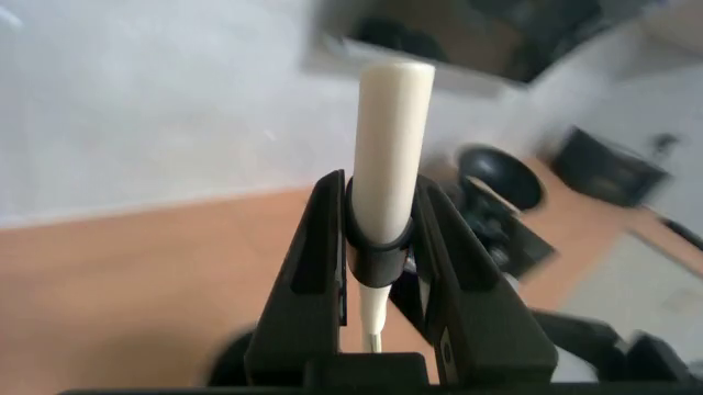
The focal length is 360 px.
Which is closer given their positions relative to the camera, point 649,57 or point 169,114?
point 169,114

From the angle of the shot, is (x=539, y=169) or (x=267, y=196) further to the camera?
(x=539, y=169)

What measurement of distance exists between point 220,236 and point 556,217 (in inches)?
45.20

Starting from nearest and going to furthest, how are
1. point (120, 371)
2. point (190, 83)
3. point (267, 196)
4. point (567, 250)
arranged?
point (120, 371), point (190, 83), point (267, 196), point (567, 250)

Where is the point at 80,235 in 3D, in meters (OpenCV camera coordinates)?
(-0.427, 0.054, 0.571)

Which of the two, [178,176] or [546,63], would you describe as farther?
[546,63]

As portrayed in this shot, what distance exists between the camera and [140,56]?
50.9 centimetres

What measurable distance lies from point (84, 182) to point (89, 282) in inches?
6.81

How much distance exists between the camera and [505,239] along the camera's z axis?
98.6 cm

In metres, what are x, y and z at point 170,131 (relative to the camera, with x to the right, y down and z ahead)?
(-0.304, -0.120, 0.614)

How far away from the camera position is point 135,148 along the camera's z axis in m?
0.596

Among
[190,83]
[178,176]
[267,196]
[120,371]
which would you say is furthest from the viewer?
[267,196]

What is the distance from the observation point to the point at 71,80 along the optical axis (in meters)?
0.478

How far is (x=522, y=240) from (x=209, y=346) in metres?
0.874

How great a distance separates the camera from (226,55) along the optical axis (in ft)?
1.928

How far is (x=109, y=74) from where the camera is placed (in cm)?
50.0

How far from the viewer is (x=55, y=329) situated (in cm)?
44.5

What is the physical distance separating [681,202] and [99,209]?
87.15 inches

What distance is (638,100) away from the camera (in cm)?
172.5

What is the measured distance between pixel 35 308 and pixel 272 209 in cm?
44.0

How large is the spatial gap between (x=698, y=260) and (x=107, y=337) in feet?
6.630

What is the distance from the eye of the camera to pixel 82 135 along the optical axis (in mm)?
532

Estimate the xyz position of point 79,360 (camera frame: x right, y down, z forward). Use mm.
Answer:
(-321, 190, 428)
